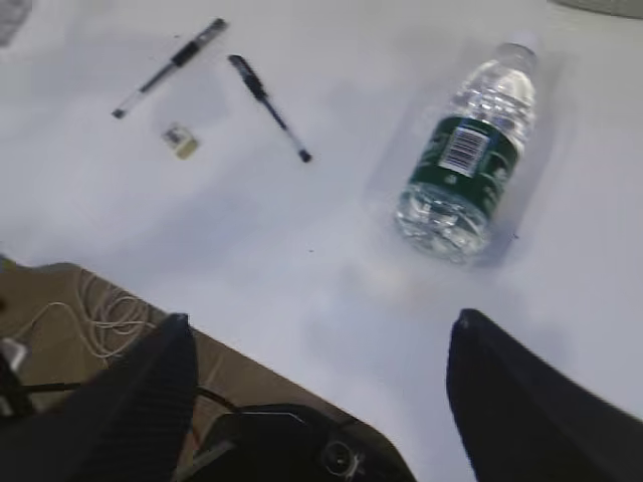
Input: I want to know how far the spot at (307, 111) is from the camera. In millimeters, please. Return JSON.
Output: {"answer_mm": 447}
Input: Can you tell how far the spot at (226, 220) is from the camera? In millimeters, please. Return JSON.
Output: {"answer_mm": 427}
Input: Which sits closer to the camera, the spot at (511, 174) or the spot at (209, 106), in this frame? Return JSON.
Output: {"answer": "spot at (511, 174)"}
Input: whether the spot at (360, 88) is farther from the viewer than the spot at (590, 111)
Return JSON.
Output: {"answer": true}
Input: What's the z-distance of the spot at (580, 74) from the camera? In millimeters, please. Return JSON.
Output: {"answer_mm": 384}
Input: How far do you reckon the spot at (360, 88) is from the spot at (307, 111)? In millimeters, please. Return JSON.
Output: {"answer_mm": 51}
